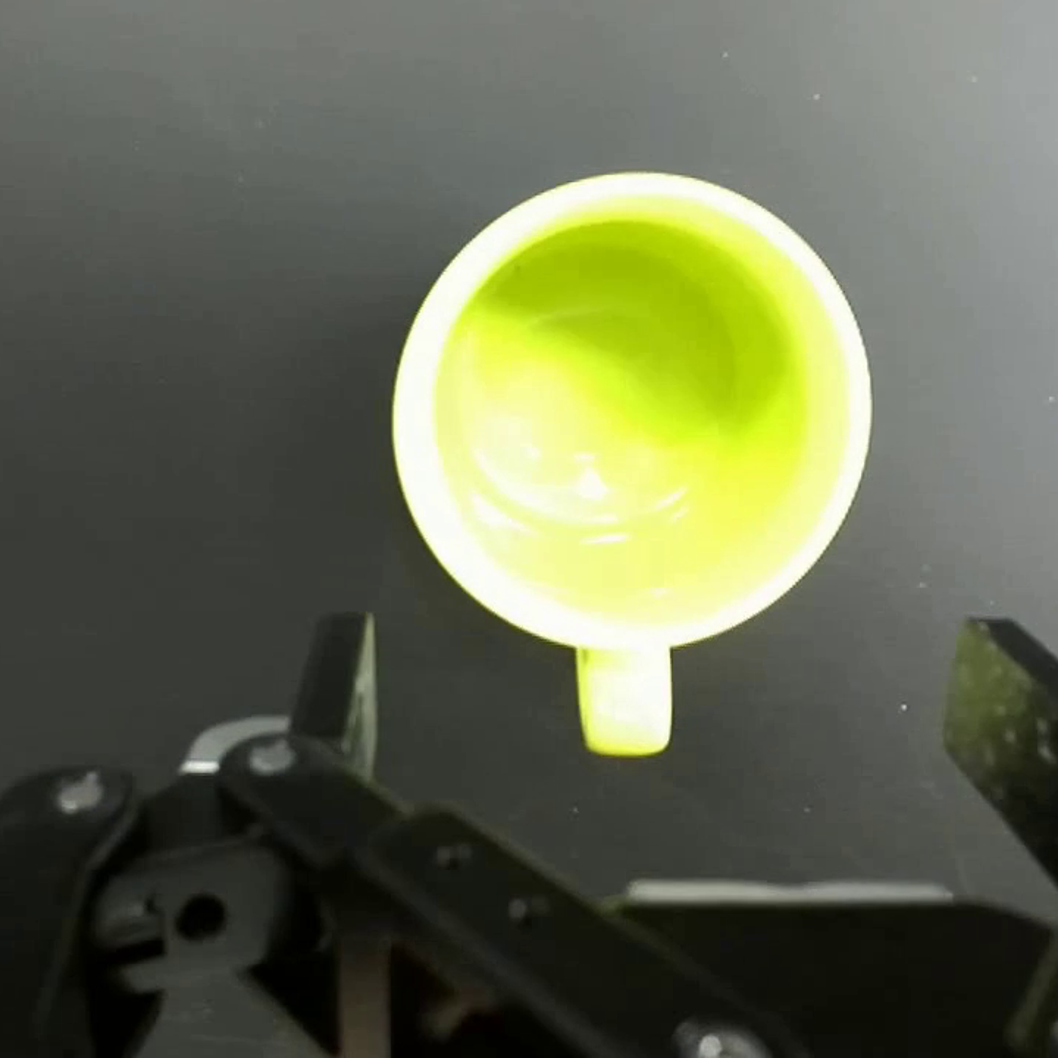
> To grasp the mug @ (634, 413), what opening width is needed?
8.6 centimetres
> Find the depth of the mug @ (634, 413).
28.7 centimetres
